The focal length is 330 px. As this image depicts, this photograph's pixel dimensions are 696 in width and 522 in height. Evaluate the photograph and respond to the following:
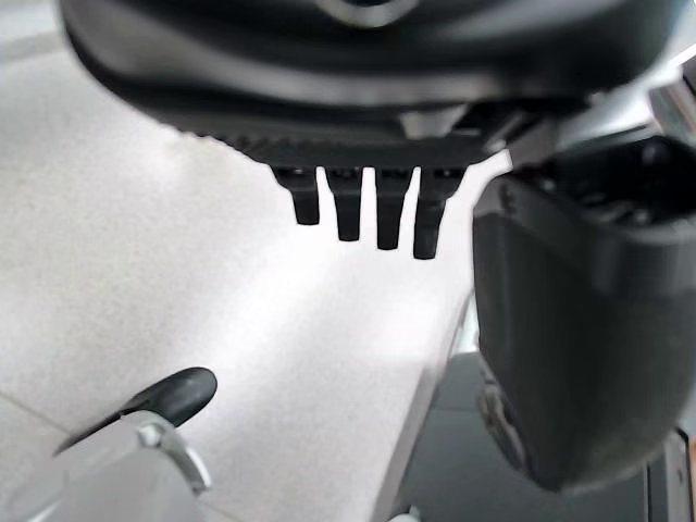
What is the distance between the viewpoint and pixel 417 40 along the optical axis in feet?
0.151

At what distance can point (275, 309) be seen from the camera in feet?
1.841

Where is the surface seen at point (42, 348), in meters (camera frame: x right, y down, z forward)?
(-0.393, 0.093, 0.403)

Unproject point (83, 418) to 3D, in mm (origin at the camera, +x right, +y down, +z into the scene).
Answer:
(-342, 177, 401)

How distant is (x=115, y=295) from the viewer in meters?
0.455

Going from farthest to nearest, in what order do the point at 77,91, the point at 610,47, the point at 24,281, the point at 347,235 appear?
the point at 77,91, the point at 24,281, the point at 347,235, the point at 610,47

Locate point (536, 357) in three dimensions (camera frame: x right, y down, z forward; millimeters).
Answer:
(37, 18, 71)

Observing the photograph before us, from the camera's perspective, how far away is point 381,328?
2.171 ft

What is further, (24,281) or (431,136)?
(24,281)

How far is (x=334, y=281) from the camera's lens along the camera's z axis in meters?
0.637

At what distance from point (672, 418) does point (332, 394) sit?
1.800ft

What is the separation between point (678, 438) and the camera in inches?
12.08

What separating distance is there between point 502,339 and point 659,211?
3.8 centimetres

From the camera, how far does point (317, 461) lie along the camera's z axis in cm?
52.6

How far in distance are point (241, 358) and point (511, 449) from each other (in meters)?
0.493

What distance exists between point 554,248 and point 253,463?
0.545 m

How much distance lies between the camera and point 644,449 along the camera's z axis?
0.068 metres

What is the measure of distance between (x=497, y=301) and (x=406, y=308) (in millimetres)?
642

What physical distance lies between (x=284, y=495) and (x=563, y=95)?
58.4 centimetres

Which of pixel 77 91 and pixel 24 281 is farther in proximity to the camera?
pixel 77 91

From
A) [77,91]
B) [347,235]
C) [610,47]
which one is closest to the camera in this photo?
[610,47]

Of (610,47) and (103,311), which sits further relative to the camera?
(103,311)

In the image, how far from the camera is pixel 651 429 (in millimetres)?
65
